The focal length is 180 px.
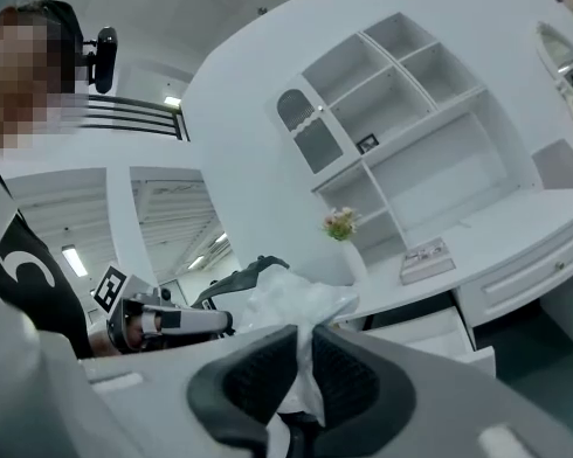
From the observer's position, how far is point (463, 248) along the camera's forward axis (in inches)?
17.24

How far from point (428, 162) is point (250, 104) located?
150.0 centimetres

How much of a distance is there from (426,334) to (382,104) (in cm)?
119.4

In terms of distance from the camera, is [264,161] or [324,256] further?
[264,161]

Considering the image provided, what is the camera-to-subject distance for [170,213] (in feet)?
9.239

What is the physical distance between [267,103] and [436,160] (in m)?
1.068

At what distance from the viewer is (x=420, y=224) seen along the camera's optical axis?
0.840 m

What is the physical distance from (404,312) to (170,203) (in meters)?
3.170

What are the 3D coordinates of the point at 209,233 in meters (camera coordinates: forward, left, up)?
(4.295, 1.916, -0.091)

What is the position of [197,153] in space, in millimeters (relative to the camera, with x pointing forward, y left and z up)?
(2001, 1104, 922)

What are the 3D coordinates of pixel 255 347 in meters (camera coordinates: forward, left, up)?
(0.076, 0.016, -0.058)

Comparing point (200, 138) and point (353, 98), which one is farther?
point (200, 138)

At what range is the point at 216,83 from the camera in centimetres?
169.5

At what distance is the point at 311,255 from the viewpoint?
1.271m

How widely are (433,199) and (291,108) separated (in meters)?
0.955

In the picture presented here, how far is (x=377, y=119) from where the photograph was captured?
0.887 metres

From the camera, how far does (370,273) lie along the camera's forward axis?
2.544 ft

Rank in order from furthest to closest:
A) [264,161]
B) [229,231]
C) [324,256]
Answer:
[229,231], [264,161], [324,256]

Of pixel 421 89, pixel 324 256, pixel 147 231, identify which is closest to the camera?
pixel 421 89

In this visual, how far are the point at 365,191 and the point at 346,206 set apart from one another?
15.0cm

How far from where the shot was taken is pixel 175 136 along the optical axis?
2162 millimetres

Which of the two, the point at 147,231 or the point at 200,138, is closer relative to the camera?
the point at 200,138

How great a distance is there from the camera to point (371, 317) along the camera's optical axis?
28.12 inches
